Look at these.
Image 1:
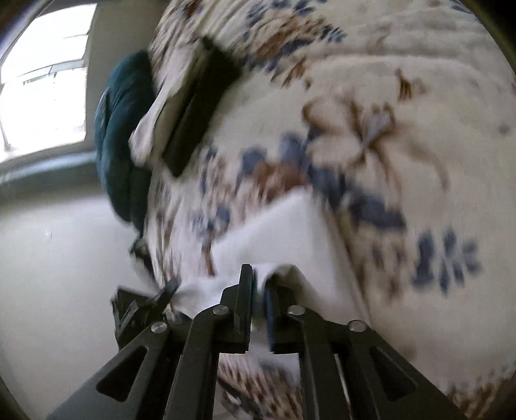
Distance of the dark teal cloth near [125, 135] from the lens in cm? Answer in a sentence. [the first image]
That's 52.7 cm.
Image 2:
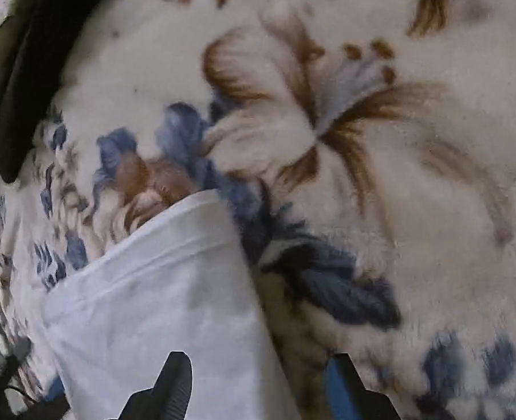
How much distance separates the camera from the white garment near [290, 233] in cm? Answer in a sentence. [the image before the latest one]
Its depth is about 17.9 cm.
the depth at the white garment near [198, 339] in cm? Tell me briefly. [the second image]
15.3 cm or so.
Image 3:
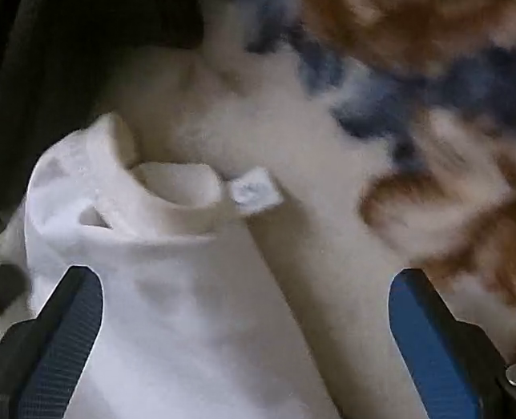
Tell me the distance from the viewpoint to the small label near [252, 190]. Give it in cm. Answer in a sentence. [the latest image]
That's 21.0 cm.
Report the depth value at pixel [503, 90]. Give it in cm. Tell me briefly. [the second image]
9.5 cm or so.
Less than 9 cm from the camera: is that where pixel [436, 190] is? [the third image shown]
No
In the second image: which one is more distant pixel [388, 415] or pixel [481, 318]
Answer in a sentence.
That's pixel [481, 318].
